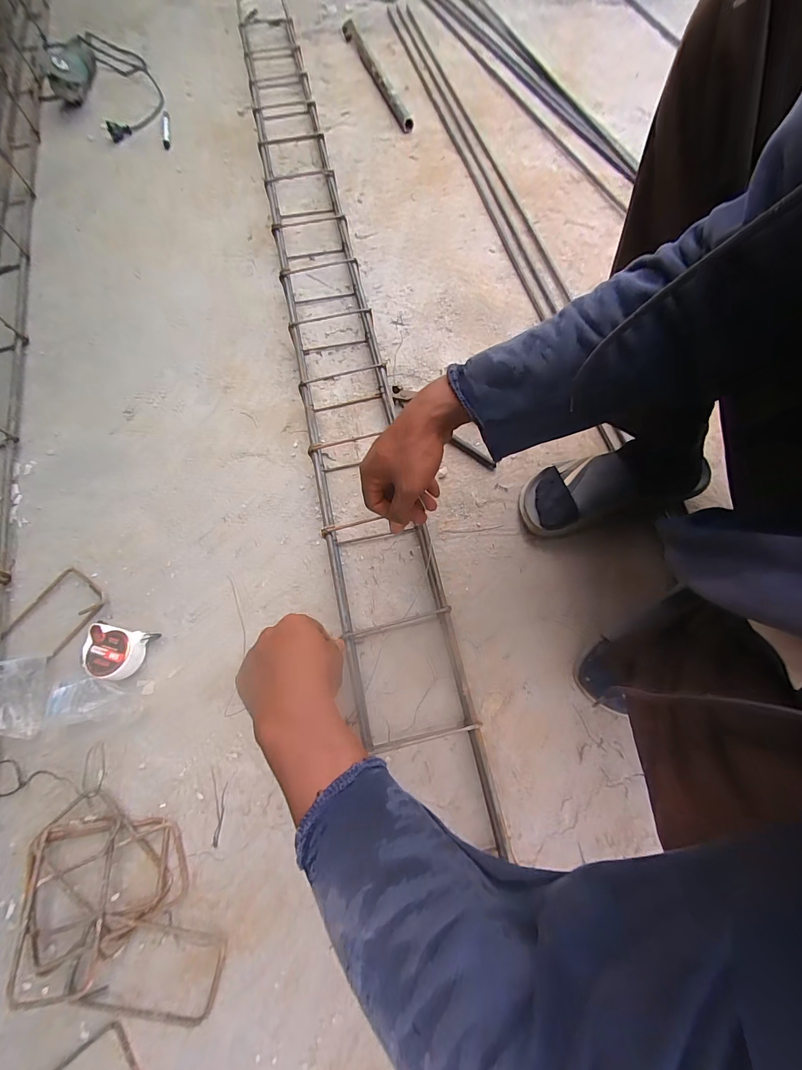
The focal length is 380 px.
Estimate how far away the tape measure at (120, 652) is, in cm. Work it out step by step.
Edges: (86, 637), (160, 637)
Physical size ≈ 10.0 cm
Size in the image = 160 - 86 = 74 px
Depth = focal length * physical size / size in the image = 380 * 10.0 / 74 = 51.4 cm
